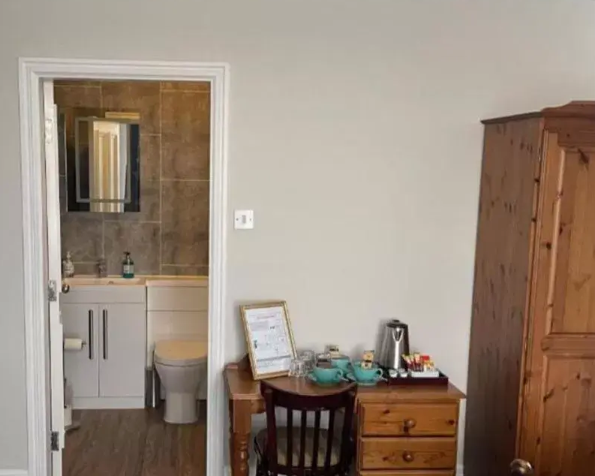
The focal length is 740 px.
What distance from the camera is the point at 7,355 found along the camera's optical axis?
3210mm

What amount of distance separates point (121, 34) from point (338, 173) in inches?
44.3

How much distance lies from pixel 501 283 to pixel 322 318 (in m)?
0.79

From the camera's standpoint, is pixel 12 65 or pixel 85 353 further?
pixel 85 353

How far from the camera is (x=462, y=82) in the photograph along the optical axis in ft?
11.3

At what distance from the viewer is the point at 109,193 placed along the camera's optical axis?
495cm

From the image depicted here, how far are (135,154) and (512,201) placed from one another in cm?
271

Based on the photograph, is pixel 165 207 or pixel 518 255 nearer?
pixel 518 255

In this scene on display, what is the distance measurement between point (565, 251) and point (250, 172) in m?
1.34

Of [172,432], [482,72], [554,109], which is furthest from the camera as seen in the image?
[172,432]

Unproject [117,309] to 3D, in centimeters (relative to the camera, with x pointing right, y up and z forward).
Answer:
(-116, -46, 467)

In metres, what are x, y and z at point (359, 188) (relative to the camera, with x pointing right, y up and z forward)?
(0.27, 0.22, 3.42)

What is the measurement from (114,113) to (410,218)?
2385 mm

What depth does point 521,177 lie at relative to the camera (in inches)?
121

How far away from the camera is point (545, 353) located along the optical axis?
3041 mm

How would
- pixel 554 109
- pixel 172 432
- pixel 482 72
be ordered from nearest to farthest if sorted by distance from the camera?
pixel 554 109 < pixel 482 72 < pixel 172 432

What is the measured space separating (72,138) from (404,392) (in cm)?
294

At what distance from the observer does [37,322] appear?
127 inches

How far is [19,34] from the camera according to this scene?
311 centimetres

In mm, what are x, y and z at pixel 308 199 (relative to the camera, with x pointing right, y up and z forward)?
(47, 173, 3385)

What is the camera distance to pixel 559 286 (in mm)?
3021

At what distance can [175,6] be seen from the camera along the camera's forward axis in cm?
322
